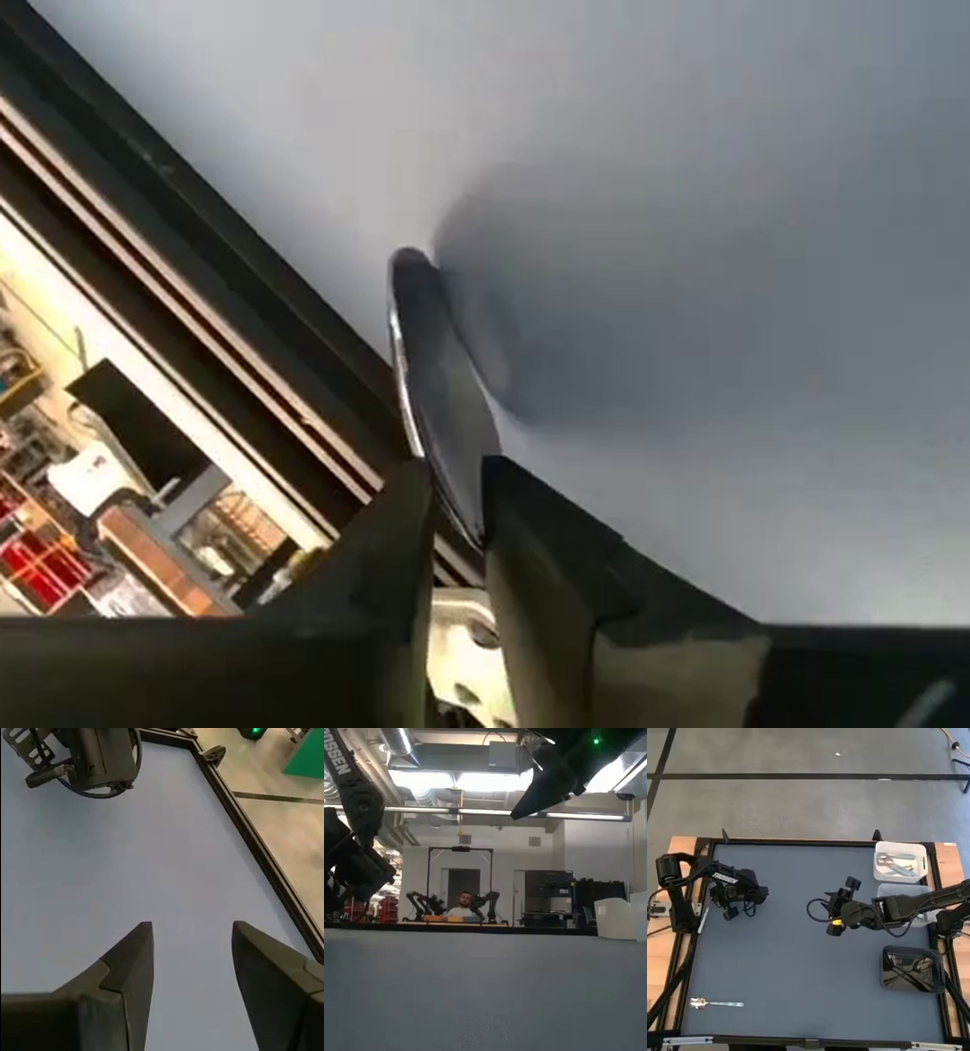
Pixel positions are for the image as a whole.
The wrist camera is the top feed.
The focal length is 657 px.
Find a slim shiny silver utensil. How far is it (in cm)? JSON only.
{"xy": [419, 375], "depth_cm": 9.5}
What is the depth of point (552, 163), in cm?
7.9
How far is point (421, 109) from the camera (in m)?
0.086
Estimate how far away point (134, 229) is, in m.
0.135
